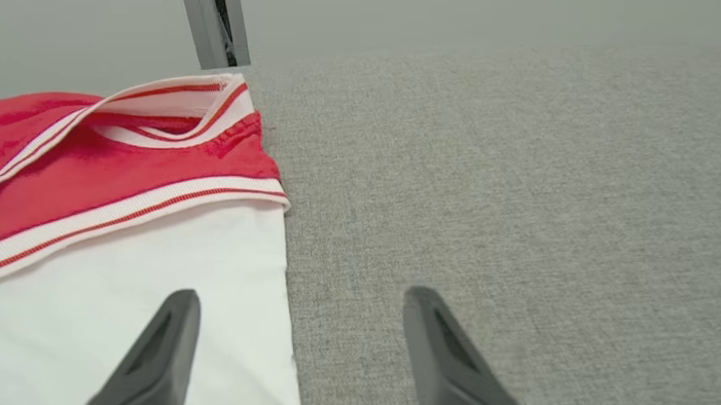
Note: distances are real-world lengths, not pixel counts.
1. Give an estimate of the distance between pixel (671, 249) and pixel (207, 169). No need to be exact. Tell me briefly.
Looks like 18 centimeters.
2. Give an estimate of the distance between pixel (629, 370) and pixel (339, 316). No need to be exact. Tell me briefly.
Looks like 9 centimeters.
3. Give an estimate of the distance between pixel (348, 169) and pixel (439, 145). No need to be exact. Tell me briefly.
Looks like 5 centimeters.
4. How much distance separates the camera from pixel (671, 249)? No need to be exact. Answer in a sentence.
The camera is 19 centimeters from pixel (671, 249).
